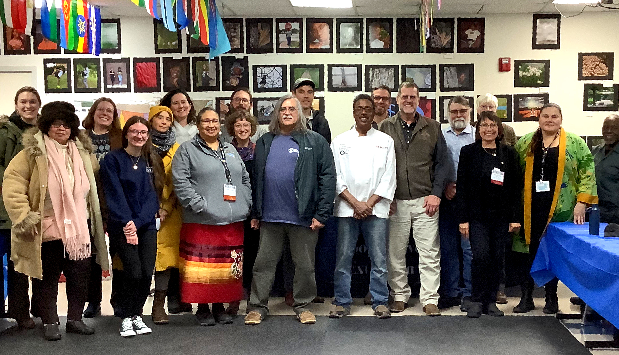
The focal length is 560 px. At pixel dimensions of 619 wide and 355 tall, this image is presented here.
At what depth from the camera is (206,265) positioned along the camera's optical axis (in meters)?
3.83

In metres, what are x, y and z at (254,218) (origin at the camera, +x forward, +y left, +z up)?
(4.00, 0.39, -0.29)

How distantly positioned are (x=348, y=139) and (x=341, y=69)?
9.14 ft

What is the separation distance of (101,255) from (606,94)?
582 centimetres

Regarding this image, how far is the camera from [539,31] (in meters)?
6.57

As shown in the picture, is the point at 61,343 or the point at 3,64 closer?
the point at 61,343

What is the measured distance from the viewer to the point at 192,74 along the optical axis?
6.88 meters

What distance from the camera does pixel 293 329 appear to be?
3.82 metres

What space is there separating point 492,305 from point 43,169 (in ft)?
10.5

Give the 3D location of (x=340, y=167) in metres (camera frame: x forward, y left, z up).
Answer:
(4.13, -0.23, 0.07)

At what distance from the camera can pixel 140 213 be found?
11.9ft

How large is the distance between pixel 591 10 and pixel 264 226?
4866mm

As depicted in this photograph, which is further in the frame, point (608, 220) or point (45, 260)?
point (608, 220)

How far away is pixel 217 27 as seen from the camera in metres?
4.90

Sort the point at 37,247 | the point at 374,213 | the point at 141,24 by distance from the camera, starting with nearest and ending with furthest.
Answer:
the point at 37,247, the point at 374,213, the point at 141,24

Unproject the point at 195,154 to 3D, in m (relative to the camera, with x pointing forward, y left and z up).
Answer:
(3.81, 0.77, 0.16)

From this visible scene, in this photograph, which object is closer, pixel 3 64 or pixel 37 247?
pixel 37 247

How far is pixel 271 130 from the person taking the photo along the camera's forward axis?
4055 millimetres

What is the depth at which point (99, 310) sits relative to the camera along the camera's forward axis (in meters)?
4.19

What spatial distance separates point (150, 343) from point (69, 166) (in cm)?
125

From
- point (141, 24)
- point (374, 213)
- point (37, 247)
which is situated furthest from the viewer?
point (141, 24)

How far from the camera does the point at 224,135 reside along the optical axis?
14.8ft

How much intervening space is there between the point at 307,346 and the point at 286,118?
1550 millimetres
